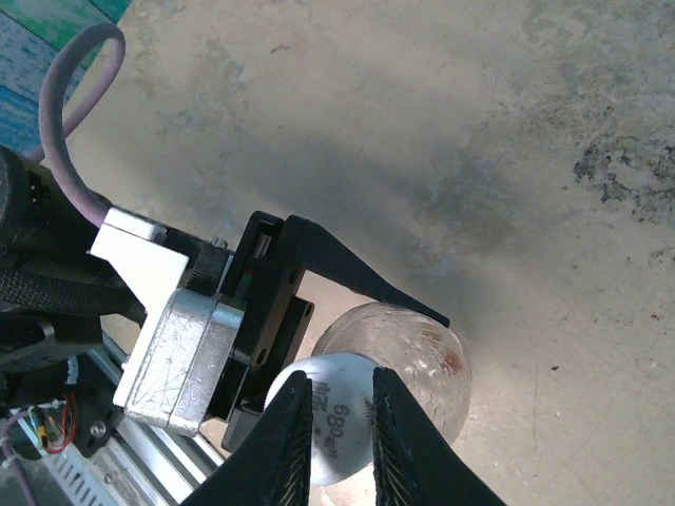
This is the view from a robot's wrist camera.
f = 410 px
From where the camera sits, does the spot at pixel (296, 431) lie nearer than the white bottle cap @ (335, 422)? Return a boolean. True
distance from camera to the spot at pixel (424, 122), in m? 0.383 m.
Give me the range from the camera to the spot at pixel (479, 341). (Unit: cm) 33.3 cm.
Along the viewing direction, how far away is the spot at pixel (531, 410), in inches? 12.3 in.
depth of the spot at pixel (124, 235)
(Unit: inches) 5.1 in.
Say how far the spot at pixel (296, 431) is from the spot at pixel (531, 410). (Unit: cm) 30.0 cm.
